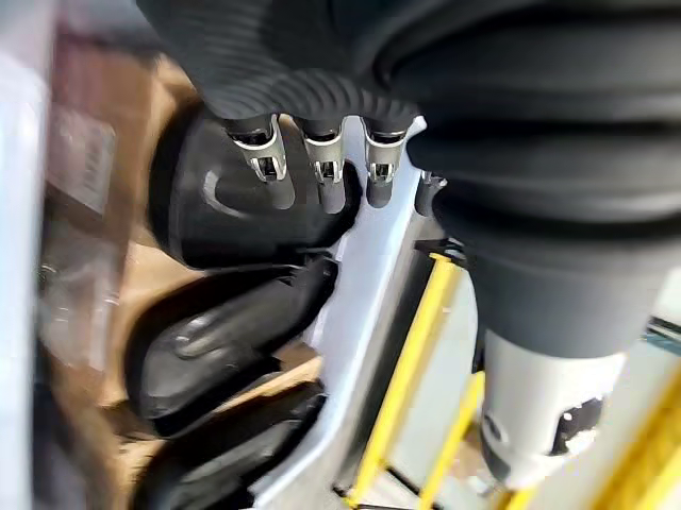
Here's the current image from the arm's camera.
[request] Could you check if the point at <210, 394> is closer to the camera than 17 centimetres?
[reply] Nope
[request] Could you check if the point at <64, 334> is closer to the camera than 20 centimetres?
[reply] Nope
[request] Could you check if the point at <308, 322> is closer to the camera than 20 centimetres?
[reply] Nope
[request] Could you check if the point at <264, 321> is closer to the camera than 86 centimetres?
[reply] Yep
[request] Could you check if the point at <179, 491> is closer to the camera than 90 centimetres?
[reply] Yep
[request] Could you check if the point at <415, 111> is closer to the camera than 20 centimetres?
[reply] Yep
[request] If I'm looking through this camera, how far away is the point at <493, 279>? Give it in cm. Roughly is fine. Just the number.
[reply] 6
